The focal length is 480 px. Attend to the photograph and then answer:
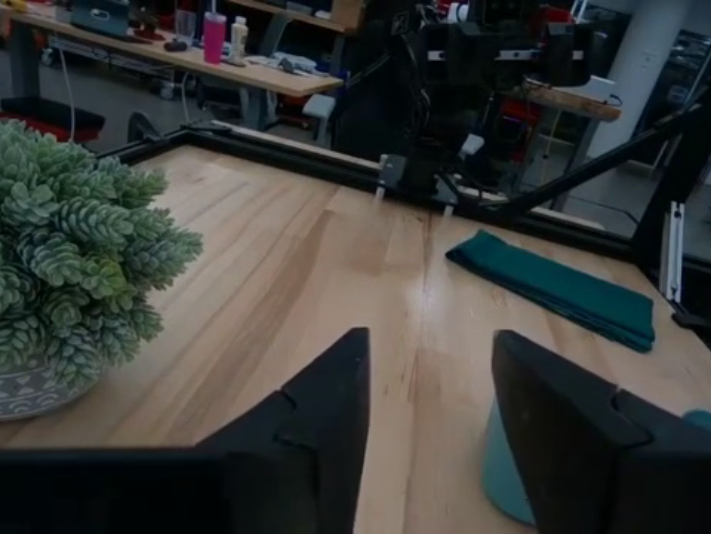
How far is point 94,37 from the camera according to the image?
208.2 cm

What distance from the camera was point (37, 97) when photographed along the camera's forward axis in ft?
9.124

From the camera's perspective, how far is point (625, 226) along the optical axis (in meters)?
0.805

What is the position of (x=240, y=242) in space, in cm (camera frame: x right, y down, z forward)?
(-11.6, -2.5, 49.7)

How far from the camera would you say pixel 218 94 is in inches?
145.89

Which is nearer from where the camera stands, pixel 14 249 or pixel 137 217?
pixel 14 249

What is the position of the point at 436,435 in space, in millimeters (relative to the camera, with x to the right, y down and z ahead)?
(53, 110, 310)

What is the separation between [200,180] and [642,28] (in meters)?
5.102

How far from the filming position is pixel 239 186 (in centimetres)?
64.4

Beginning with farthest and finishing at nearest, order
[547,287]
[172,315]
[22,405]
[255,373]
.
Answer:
1. [547,287]
2. [172,315]
3. [255,373]
4. [22,405]

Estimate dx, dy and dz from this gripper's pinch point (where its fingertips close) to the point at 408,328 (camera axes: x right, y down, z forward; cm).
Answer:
(2.9, 3.4, 31.2)

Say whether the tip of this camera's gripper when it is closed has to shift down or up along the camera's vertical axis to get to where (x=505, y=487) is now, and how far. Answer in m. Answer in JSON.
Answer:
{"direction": "down", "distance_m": 0.107}

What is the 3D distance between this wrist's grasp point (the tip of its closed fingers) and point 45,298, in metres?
0.186

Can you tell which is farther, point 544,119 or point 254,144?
point 544,119

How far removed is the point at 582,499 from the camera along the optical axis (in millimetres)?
66

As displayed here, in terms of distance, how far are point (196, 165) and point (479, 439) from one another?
1.753ft

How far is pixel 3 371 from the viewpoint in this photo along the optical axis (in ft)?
0.735

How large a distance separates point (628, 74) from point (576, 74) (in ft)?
16.001

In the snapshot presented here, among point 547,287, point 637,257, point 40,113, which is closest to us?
point 547,287

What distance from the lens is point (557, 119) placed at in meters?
3.215

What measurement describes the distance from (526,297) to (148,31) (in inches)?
97.89

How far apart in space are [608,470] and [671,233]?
0.735 metres

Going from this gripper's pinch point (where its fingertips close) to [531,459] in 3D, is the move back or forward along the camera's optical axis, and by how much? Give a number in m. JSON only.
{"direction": "back", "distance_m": 0.025}

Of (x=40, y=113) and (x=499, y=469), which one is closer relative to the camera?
(x=499, y=469)

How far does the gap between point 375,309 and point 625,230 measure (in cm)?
57.9

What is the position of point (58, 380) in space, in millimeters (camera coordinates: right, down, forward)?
(-142, 54, 238)

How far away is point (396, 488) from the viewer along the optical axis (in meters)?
0.267
